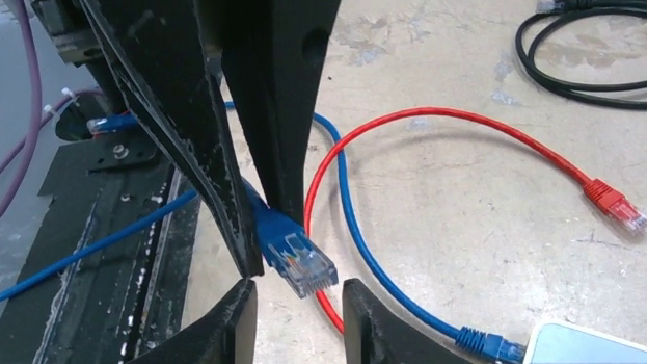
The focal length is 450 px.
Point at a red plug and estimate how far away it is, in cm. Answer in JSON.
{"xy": [602, 196], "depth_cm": 27.7}
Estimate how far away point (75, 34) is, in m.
0.135
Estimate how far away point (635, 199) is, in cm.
28.1
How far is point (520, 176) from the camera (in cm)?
31.1
